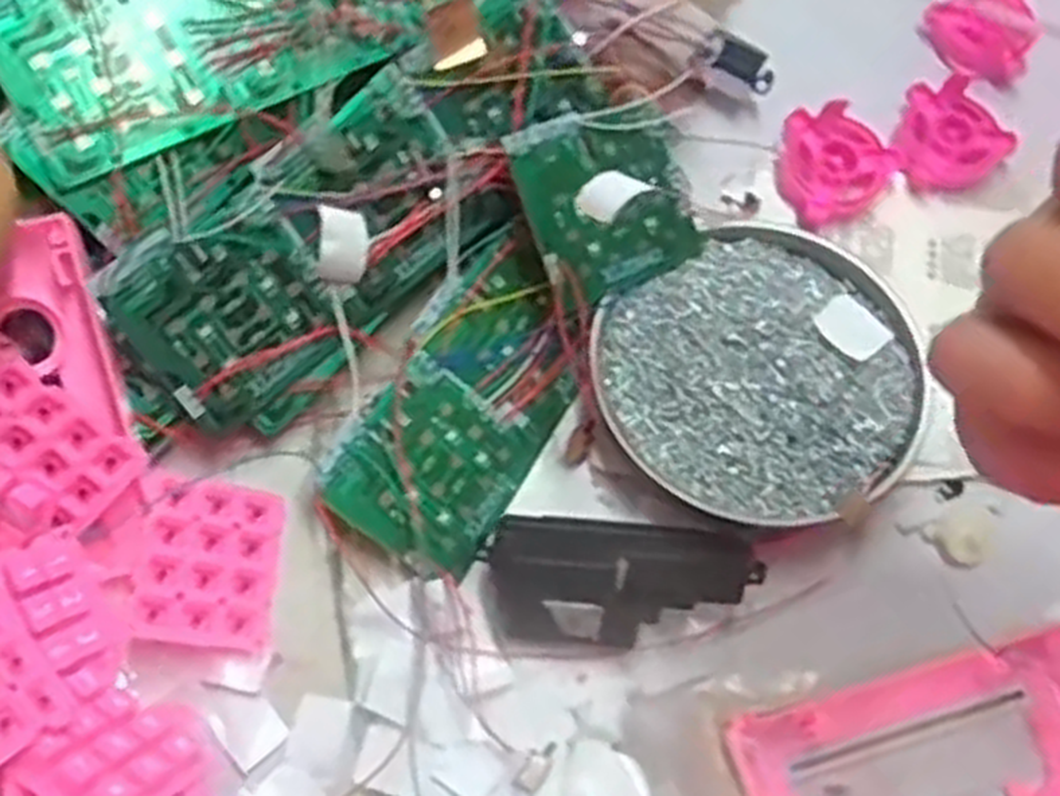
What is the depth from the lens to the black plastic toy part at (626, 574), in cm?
40.5
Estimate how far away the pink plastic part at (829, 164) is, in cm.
49.2
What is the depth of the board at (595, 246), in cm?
43.8
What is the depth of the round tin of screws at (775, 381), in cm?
44.8
